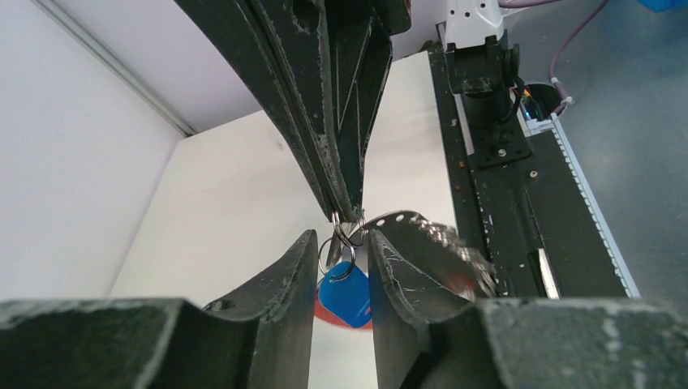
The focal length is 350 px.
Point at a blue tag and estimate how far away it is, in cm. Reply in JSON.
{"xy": [345, 293], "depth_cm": 14.2}
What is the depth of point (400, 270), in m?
0.099
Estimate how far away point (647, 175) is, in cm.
39.9
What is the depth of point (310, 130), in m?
0.120
